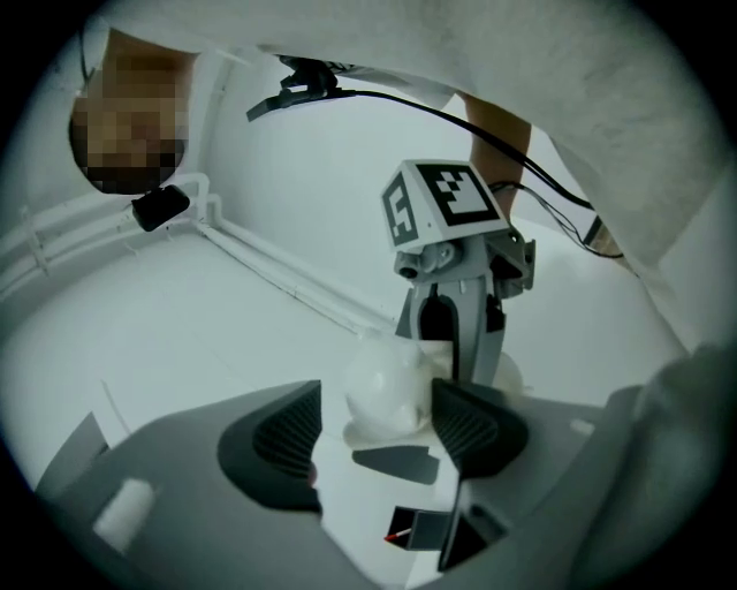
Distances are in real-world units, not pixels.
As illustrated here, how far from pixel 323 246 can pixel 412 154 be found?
0.677 meters

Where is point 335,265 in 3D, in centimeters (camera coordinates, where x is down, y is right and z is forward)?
(-17.5, -20.5, 102.3)

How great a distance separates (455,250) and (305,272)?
1073mm

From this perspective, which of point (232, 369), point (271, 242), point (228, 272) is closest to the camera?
point (232, 369)

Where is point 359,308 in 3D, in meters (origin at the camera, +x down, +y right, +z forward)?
(0.082, -0.061, 1.041)

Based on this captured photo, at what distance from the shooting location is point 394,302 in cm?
102.3

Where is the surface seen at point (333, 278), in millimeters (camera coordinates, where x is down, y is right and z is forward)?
(-102, -228, 1068)

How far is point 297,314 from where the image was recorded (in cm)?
86.2

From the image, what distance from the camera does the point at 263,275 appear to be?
947mm

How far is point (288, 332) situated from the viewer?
0.758m

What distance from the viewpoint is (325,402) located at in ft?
1.908

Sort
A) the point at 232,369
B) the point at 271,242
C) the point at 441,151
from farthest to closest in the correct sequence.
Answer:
the point at 271,242 → the point at 441,151 → the point at 232,369

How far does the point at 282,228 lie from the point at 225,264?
0.435m

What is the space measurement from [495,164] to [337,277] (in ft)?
3.198

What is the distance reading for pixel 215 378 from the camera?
0.464 m

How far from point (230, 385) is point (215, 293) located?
513 millimetres

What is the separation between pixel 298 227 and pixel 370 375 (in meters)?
1.079

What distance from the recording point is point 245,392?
0.486m

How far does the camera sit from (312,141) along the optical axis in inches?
28.62

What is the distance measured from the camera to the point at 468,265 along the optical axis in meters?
0.125

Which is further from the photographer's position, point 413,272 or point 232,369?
point 232,369

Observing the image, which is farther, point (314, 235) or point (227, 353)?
point (314, 235)
